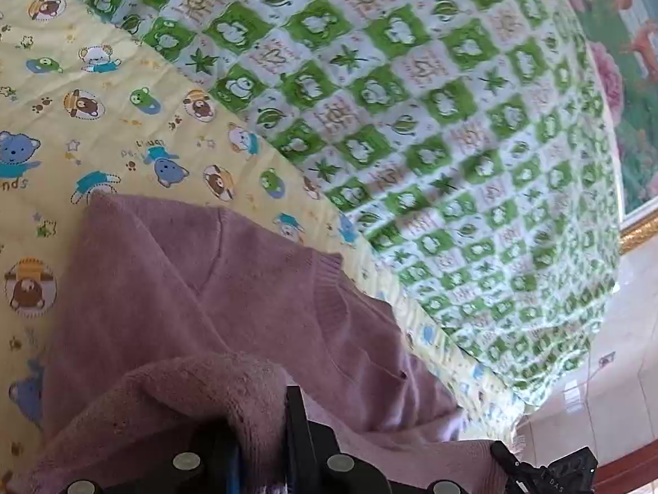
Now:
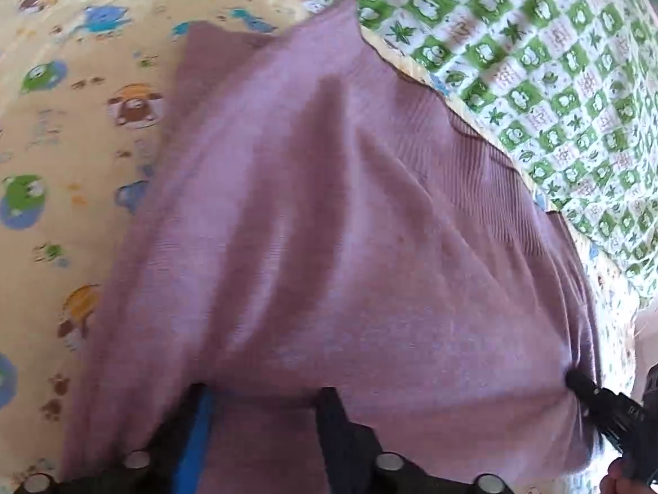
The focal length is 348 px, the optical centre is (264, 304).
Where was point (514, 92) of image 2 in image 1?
[426, 237]
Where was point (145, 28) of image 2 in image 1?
[50, 178]
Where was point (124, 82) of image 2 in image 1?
[20, 255]
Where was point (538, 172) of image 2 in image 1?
[434, 305]
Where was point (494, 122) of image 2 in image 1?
[398, 260]
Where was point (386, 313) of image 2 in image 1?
out of view
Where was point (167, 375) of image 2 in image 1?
out of view
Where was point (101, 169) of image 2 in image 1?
out of view
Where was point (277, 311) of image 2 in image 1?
out of view
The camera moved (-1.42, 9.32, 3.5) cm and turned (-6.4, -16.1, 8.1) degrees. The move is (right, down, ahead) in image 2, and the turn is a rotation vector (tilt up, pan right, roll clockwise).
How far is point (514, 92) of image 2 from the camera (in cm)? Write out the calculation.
Same point in image 1: (426, 237)
Lens distortion: too large to triangulate
Depth by eye ≈ 26.5 cm
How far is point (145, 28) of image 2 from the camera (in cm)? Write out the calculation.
Same point in image 1: (50, 178)
Lens distortion: too large to triangulate
Depth by eye ≈ 16.0 cm
